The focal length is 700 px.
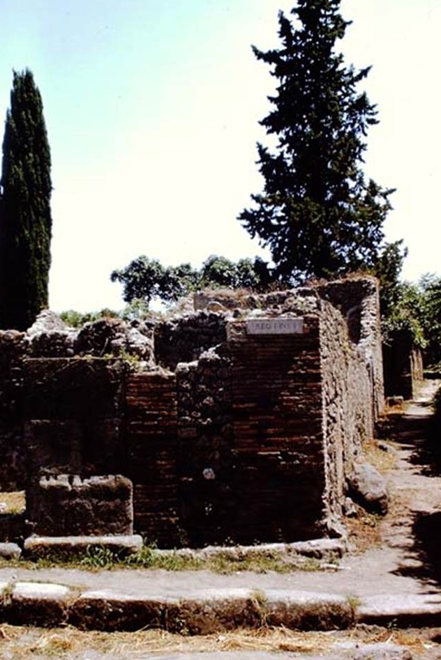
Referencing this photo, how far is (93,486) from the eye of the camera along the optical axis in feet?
24.0

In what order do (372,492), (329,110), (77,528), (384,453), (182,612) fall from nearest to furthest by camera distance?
(182,612) → (77,528) → (372,492) → (384,453) → (329,110)

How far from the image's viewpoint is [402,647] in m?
4.84

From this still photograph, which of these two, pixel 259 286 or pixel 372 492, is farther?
pixel 259 286

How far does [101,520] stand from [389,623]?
3211 mm

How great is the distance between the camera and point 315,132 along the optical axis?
25.2 meters

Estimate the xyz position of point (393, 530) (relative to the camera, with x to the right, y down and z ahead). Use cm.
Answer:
(204, 235, 814)

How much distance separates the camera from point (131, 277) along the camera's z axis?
4018cm

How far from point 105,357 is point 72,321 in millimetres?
8870

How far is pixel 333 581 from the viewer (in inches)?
254

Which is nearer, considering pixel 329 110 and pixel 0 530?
pixel 0 530

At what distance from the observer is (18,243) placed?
24.3 m

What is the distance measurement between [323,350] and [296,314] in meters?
0.53

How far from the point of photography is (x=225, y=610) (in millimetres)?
5343

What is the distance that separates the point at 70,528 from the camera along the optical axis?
719 cm

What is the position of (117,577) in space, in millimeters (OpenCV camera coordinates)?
(-958, 2305, 6446)

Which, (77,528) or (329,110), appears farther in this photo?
(329,110)

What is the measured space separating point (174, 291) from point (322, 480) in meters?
33.2

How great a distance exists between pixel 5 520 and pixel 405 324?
53.5 feet

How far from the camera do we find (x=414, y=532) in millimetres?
7989

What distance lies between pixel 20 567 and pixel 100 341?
372 centimetres

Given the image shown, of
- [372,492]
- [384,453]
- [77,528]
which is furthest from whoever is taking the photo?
[384,453]

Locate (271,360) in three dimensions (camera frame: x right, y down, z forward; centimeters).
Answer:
(56, 34, 772)
